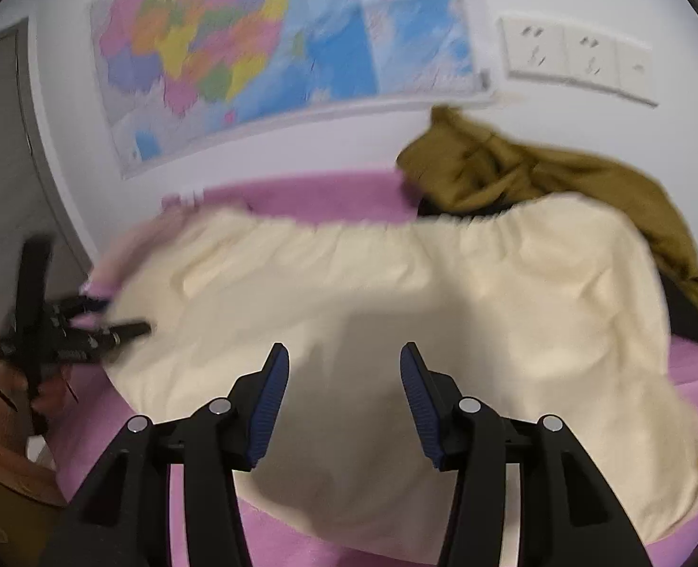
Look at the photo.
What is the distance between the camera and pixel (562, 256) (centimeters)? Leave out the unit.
15.3
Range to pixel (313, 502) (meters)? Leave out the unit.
0.111
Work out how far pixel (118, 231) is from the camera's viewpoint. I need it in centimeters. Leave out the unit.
82.7
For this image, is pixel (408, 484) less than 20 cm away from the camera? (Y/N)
Y.
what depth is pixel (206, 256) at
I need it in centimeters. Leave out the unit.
27.6
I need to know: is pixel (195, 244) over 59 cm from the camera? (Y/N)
N.
